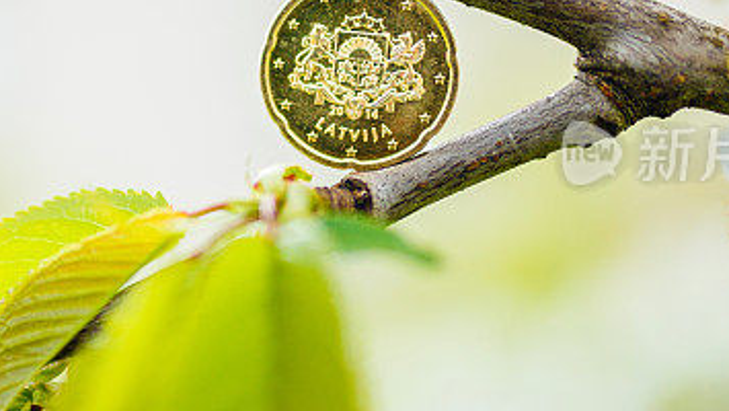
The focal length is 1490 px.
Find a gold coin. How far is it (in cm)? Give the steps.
Location: (360, 70)
Edges: (270, 116), (446, 27)
Apparent size = √((446 - 270)² + (116 - 27)²) = 197 px
Real size ≈ 2.3 cm
Depth = focal length × real size / apparent size = 1490 × 2.3 / 197 = 17.4 cm
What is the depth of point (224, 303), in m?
0.122
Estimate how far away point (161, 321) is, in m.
0.122
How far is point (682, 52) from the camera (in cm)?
16.0
